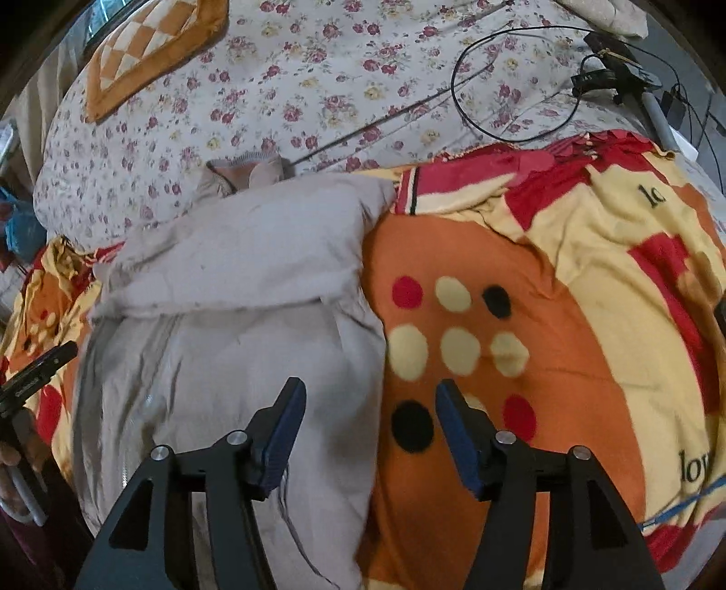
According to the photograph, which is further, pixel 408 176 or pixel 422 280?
pixel 408 176

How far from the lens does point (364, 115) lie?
0.32 metres

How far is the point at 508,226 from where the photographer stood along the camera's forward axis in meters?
0.25

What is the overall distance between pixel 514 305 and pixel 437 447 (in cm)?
13.1

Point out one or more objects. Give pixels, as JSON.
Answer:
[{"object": "checked orange cushion", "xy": [149, 50]}]

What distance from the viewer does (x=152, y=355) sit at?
8.58 inches

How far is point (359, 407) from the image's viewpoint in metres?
0.17

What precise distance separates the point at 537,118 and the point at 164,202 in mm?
636

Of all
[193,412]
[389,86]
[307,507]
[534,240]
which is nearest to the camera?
[307,507]

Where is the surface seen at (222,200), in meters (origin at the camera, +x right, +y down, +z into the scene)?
(-0.191, -0.144, 0.309)

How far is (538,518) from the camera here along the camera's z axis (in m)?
0.12

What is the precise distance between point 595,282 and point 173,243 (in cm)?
47.4

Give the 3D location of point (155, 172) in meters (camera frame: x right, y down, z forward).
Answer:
(-0.394, -0.256, 0.355)

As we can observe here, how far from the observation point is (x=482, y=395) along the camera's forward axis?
6.77 inches

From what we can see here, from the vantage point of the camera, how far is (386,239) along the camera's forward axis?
27.5cm

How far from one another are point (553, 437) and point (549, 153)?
0.28 m

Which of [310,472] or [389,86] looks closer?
[310,472]

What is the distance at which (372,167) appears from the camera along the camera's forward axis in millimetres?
368
